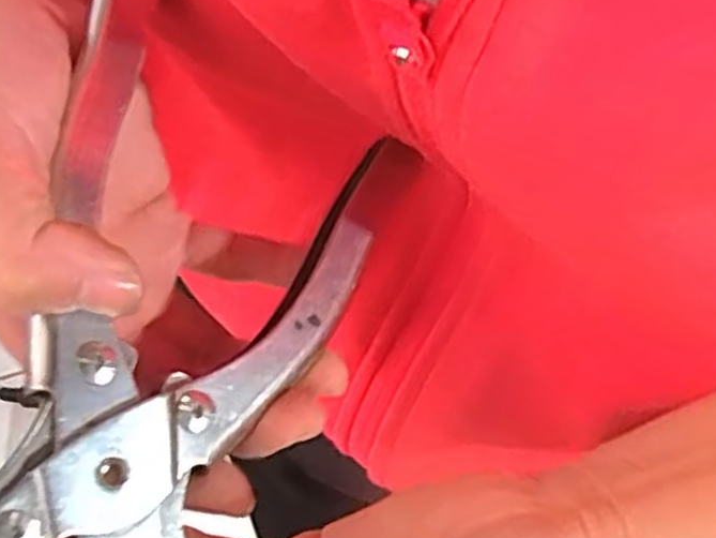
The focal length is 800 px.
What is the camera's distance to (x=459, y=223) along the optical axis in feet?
0.843

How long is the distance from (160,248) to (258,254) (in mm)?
29

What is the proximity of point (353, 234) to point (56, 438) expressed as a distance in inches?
3.79

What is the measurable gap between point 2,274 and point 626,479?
136 millimetres

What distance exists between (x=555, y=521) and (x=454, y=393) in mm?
99

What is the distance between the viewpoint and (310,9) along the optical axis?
166mm

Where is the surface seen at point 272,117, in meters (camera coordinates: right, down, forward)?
(-0.028, -0.048, 0.259)

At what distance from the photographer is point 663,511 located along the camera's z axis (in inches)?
6.66

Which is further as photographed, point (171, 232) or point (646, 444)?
point (171, 232)

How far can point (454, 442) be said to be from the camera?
0.267 meters

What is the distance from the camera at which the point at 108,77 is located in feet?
0.608

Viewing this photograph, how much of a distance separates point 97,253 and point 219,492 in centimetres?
6.5

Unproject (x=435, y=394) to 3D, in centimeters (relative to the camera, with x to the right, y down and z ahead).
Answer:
(2.4, 4.2, 26.8)

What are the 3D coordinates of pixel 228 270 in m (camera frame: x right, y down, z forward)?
(-0.038, 0.001, 0.228)

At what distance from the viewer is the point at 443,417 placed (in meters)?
0.267

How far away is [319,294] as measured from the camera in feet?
0.669

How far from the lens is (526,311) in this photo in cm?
24.3

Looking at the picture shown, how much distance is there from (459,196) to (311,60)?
8.5 centimetres

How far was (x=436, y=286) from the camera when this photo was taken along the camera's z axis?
267mm
